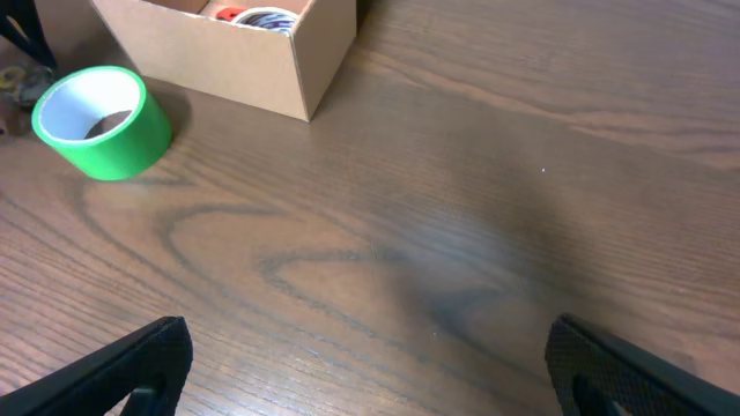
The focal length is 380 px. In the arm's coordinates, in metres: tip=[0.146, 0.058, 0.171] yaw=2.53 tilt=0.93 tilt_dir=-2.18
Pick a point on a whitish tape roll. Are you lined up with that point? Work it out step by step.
Whitish tape roll: pixel (275, 19)
Going straight down, the gripper lands at: (368, 387)
Gap right in the picture ≈ -0.096 m
Gap up in the picture ≈ 0.337 m
Picture right, in the arm's axes = (cos(yaw), sin(yaw)) = (cos(2.53), sin(2.53)) = (-0.819, 0.574)
Picture up, in the arm's axes = (-sin(yaw), cos(yaw)) = (-0.574, -0.819)
Move = gap right × picture right + gap up × picture up = -0.096 × (-0.819, 0.574) + 0.337 × (-0.574, -0.819) = (-0.115, -0.331) m
Target = tip + move = (0.146, 0.058) + (-0.115, -0.331) = (0.031, -0.273) m
Length of the move = √((-0.115)² + (-0.331)²) = 0.350 m
Lined up (within 0.02 m)? 0.350 ≥ 0.02, so no
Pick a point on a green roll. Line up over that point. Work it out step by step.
Green roll: pixel (104, 91)
Going straight down, the gripper lands at: (368, 387)
Gap right in the picture ≈ -0.242 m
Gap up in the picture ≈ 0.239 m
Picture right, in the arm's axes = (cos(yaw), sin(yaw)) = (cos(2.53), sin(2.53)) = (-0.819, 0.574)
Picture up, in the arm's axes = (-sin(yaw), cos(yaw)) = (-0.574, -0.819)
Move = gap right × picture right + gap up × picture up = -0.242 × (-0.819, 0.574) + 0.239 × (-0.574, -0.819) = (0.061, -0.335) m
Target = tip + move = (0.146, 0.058) + (0.061, -0.335) = (0.207, -0.277) m
Length of the move = √(0.061² + (-0.335)²) = 0.341 m
Already lined up (within 0.02 m)? 0.341 ≥ 0.02, so no
